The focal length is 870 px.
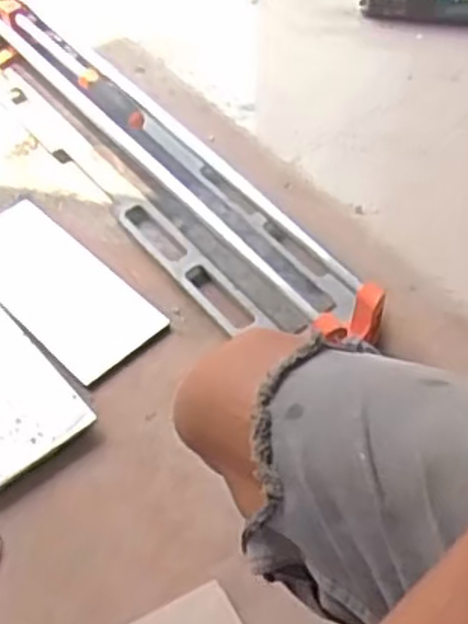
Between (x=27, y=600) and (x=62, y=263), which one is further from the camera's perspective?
(x=62, y=263)

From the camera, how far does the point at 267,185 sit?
100.8cm

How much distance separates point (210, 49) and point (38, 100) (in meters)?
0.343

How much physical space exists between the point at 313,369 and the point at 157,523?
315 mm

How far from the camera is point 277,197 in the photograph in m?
0.997

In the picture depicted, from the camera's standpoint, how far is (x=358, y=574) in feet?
1.553

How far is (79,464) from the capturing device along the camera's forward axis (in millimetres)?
792

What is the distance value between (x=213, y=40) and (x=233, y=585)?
85.9 centimetres

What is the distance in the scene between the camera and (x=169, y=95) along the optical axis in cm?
112.1

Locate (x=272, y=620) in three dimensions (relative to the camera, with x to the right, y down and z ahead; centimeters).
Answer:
(3.0, 24.4, 70.7)

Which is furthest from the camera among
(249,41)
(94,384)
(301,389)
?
(249,41)

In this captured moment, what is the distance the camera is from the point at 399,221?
99.4 cm

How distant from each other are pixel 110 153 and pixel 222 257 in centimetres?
20.8

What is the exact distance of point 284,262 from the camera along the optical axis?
3.007ft

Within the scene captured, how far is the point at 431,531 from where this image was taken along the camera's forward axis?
1.497 feet

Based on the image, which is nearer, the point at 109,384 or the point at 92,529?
the point at 92,529

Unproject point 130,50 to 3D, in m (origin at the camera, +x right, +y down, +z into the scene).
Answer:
(-0.139, -0.350, 1.150)

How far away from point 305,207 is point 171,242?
0.539 ft

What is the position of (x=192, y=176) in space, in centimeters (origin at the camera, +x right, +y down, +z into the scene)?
(-4.8, -15.5, 98.6)

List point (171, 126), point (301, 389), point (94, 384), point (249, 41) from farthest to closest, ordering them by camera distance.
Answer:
point (249, 41) > point (171, 126) > point (94, 384) > point (301, 389)

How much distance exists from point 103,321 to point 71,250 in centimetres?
10.0

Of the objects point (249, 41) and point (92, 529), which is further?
point (249, 41)

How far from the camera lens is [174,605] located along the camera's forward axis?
27.90 inches
